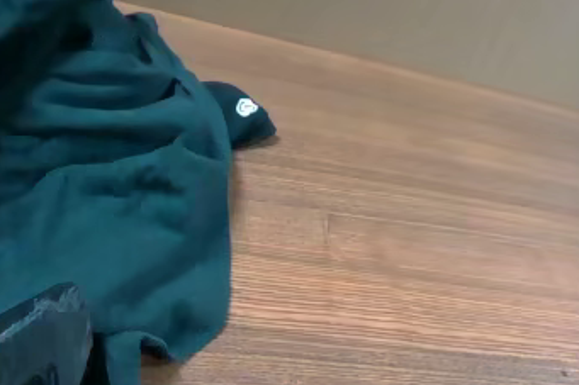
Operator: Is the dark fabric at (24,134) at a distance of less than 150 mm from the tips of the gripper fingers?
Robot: Nope
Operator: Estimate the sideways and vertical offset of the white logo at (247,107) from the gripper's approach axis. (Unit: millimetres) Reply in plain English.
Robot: To center the white logo at (247,107) on the tool axis, the gripper moves 89 mm left and 114 mm down.
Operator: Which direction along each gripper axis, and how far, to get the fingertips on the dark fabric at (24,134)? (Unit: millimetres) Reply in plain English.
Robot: The TCP reaches the dark fabric at (24,134) after a tool-frame translation of 169 mm left, 58 mm down and 172 mm forward.
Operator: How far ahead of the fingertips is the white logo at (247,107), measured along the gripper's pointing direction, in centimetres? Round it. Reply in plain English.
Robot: Along where the gripper points, the separation between its tips and the white logo at (247,107) is 32 cm.
